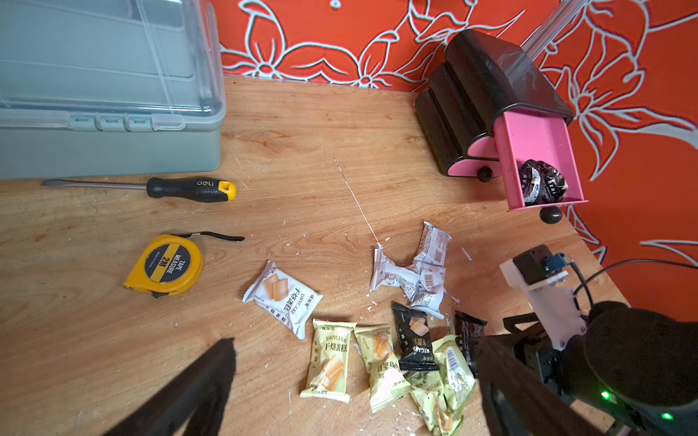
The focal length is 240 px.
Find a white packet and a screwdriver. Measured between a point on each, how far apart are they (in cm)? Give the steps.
White packet: at (289, 300), depth ≈ 29.0 cm
Screwdriver: at (204, 189), depth ≈ 31.3 cm
Difference in the image plane ≈ 17.0 cm
Depth difference = 31.3 − 29.0 = 2.3 cm
Distance = √(difference in the image plane² + depth difference²) = √(17.0² + 2.3²) = 17.2 cm
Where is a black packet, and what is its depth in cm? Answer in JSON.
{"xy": [418, 360], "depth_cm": 30.5}
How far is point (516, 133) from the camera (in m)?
0.417
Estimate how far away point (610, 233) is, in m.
0.600
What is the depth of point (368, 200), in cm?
42.6
